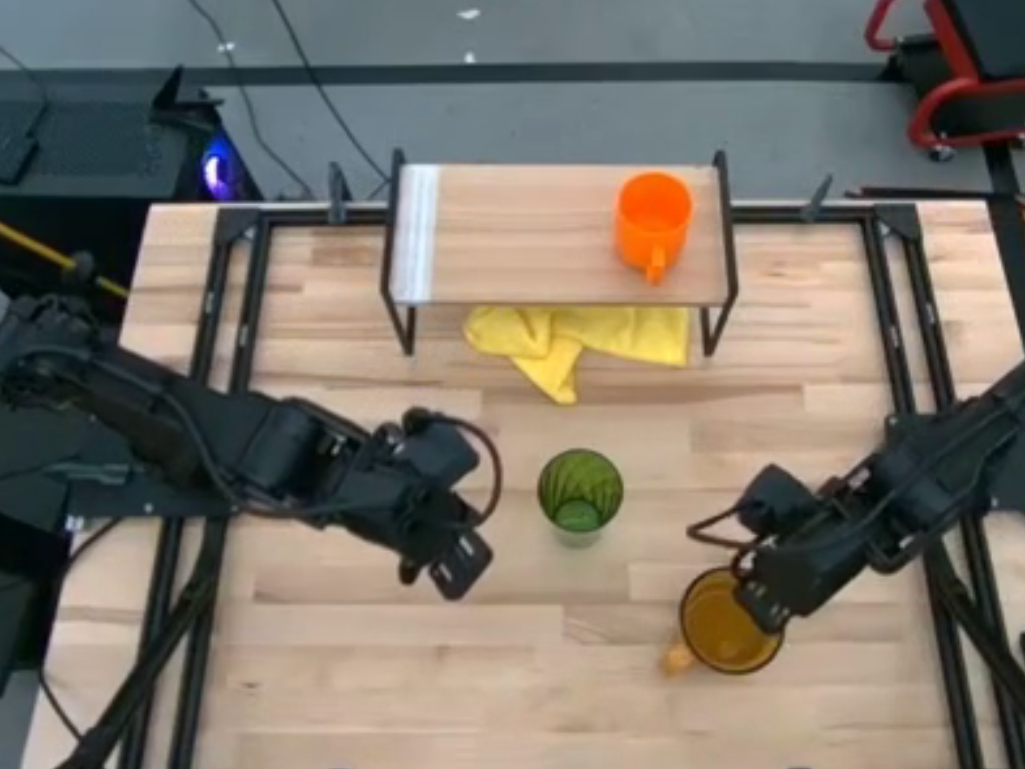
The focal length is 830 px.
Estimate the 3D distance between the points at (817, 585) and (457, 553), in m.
0.287
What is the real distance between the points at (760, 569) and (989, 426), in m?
0.239
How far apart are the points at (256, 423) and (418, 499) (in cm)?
12.9
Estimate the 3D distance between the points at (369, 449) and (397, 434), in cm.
3.2
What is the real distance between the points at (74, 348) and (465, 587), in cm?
35.4
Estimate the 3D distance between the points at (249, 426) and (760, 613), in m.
0.465
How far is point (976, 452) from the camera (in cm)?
64.1
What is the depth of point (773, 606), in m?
0.746
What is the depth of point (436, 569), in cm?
69.0
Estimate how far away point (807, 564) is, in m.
0.648
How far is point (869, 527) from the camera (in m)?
0.659
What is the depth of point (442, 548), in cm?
69.4
